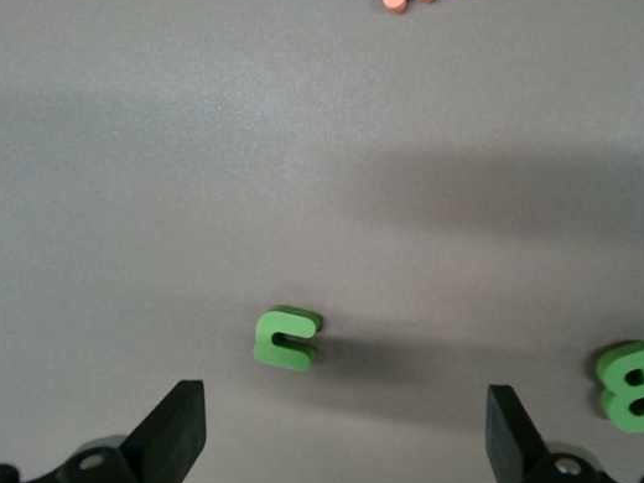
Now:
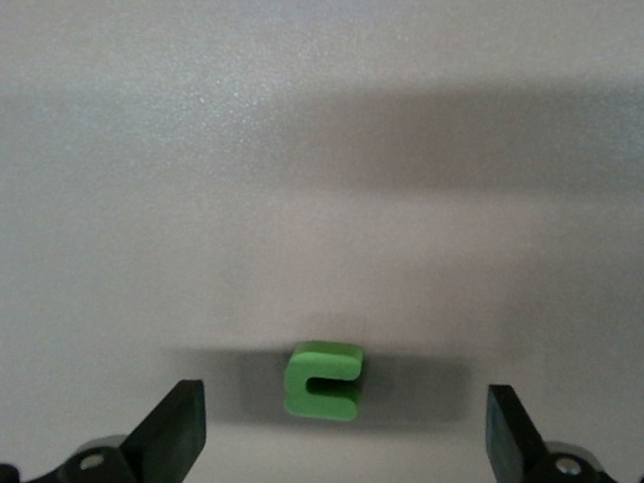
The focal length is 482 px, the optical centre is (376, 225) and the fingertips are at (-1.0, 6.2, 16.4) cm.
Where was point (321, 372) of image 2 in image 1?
[285, 328]
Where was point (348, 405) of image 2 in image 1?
[303, 358]
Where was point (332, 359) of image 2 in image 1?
[295, 319]
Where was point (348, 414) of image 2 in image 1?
[302, 365]
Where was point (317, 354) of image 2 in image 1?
[284, 314]
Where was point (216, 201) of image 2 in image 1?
[220, 185]
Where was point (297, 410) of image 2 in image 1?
[262, 358]
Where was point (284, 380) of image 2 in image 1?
[255, 332]
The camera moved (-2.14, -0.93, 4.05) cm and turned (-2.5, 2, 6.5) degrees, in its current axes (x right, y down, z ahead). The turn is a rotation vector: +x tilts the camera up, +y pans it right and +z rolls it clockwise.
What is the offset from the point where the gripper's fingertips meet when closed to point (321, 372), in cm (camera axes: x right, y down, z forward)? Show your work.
Match in image 1: (285, 328)
Lens distortion: small
With the camera's turn undone = (285, 328) rotated by (2.5, -2, -6.5) degrees = (279, 317)
Parallax in y = 317 - 372 = -55 px
Pixels from centre = 317 - 225 = 92 px
Depth = (focal length * move down - pixels from centre * move ahead) / parallax = (482 * (-0.93) - 92 * 4.05) / (-55) = (-448.26 - 372.6) / (-55) = -820.86 / (-55) = 14.9 cm
Right of the camera = (x - centre x) * depth / focal length = (321 - 376) * 14.9 / 482 = -1.7 cm
Down from the camera = (y - centre y) * depth / focal length = (372 - 225) * 14.9 / 482 = 4.5 cm
Offset = (right, down, depth) - fingertips = (-1.7, 4.5, 14.9) - (-1.0, 6.2, 16.4) = (-0.7, -1.7, -1.5) cm
Between the fingers? no
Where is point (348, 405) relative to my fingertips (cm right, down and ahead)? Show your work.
Match in image 1: (303, 358)
Lens distortion: small
With the camera's turn undone = (303, 358) rotated by (2.5, -2, -6.5) degrees = (301, 345)
Parallax in y = 345 - 405 = -60 px
Pixels from centre = 345 - 225 = 120 px
Depth = (focal length * move down - pixels from centre * move ahead) / parallax = (482 * (-0.93) - 120 * 4.05) / (-60) = (-448.26 - 486) / (-60) = -934.26 / (-60) = 15.6 cm
Right of the camera = (x - centre x) * depth / focal length = (348 - 376) * 15.6 / 482 = -0.9 cm
Down from the camera = (y - centre y) * depth / focal length = (405 - 225) * 15.6 / 482 = 5.8 cm
Offset = (right, down, depth) - fingertips = (-0.9, 5.8, 15.6) - (-1.0, 6.2, 16.4) = (0.1, -0.4, -0.8) cm
Between the fingers? yes
